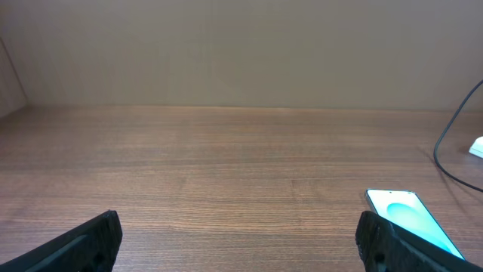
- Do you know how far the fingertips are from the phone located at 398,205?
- 321 mm
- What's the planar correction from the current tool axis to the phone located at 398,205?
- right by 212 mm, then down by 156 mm
